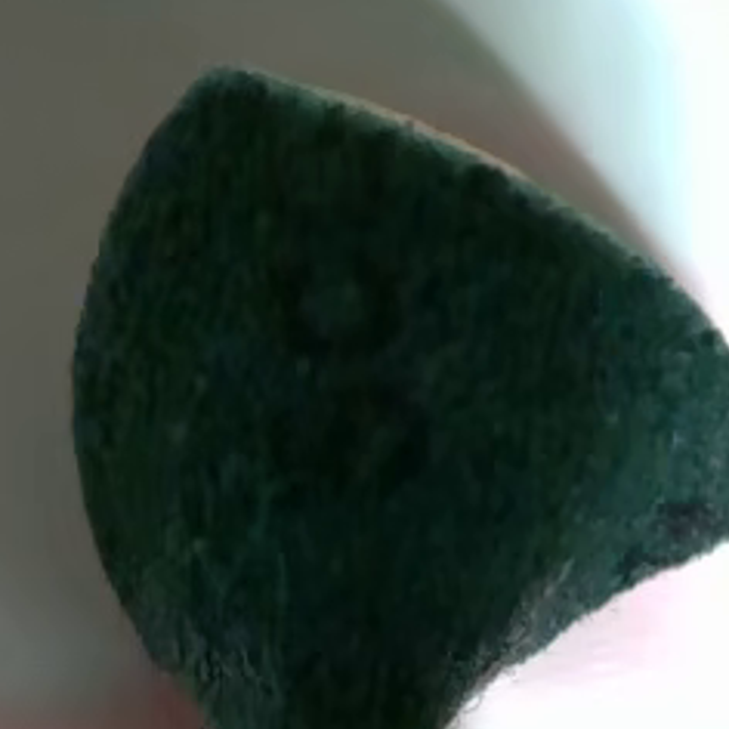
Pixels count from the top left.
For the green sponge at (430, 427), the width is two inches.
